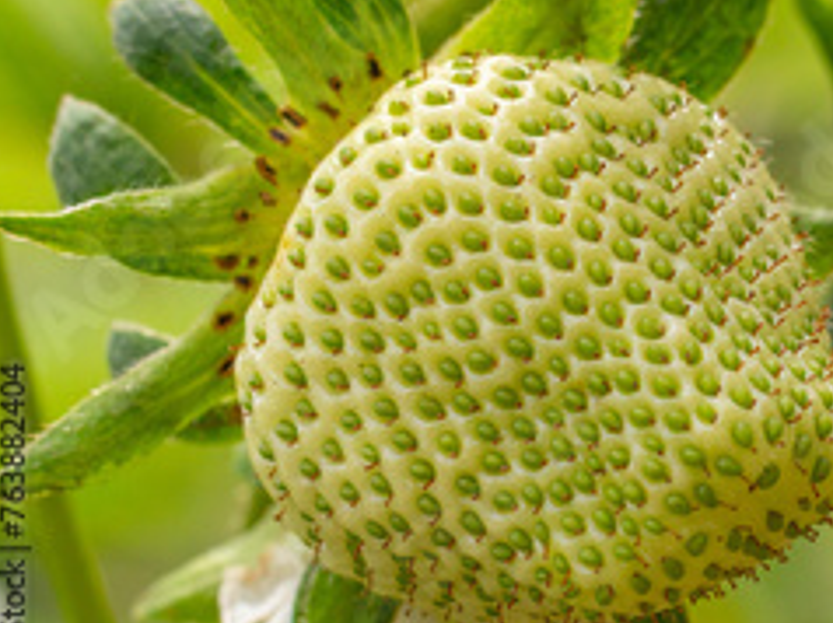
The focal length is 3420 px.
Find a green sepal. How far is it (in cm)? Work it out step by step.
Location: (159, 225)
Edges: (5, 232), (274, 222)
Size in the image = √((274 − 5)² + (232 − 222)²) = 269 px
Real size ≈ 1.0 cm
Depth = focal length × real size ÷ size in the image = 3420 × 1.0 ÷ 269 = 12.7 cm
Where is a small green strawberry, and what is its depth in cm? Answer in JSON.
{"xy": [547, 351], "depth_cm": 12.1}
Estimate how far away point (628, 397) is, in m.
0.12
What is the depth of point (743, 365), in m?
0.12
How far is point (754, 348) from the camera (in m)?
0.12
